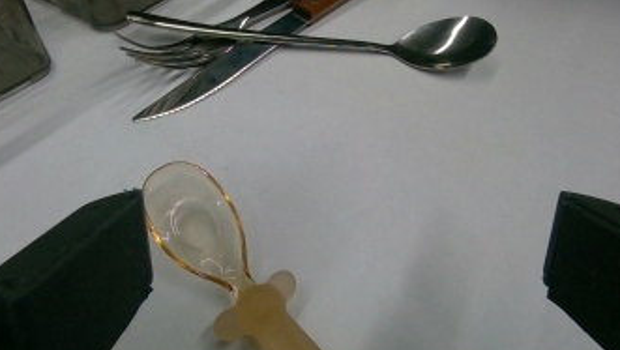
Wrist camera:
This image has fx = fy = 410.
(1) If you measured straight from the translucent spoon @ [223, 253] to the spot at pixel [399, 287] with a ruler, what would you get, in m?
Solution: Approximately 0.060 meters
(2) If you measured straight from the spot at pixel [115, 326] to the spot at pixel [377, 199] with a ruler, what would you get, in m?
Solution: Approximately 0.105 meters
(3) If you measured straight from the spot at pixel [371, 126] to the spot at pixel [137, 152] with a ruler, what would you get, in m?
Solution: Approximately 0.098 meters
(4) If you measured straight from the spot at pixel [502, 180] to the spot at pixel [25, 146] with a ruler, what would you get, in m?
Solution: Approximately 0.191 meters
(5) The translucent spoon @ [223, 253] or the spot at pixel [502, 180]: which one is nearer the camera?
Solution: The translucent spoon @ [223, 253]
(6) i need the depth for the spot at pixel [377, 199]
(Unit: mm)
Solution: Approximately 156 millimeters
